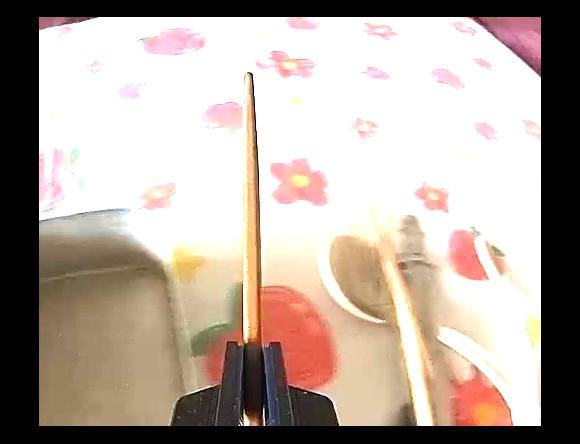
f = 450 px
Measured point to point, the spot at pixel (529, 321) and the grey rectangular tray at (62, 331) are 31cm apart.
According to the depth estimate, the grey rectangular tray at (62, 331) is 24cm from the camera.
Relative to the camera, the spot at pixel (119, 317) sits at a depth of 25cm.
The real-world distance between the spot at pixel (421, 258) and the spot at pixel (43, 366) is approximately 26cm.
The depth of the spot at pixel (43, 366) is 22cm.
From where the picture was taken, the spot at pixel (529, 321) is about 29cm away.
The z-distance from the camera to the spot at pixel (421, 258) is 31cm.
